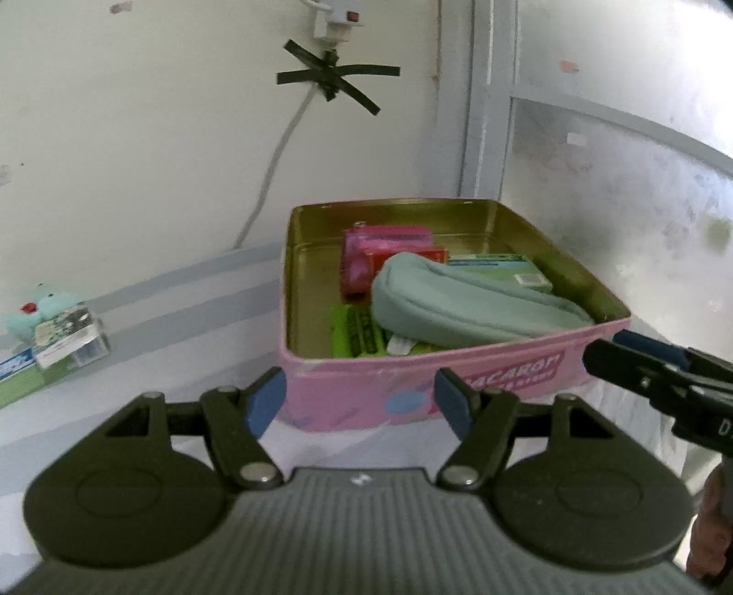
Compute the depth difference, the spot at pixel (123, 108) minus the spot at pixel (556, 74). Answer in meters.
About -0.097 meters
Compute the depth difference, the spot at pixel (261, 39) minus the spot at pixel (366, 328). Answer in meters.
About 0.104 meters
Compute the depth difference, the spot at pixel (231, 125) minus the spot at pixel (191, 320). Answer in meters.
About 0.093 meters
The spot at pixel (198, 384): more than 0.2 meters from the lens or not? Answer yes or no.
Yes
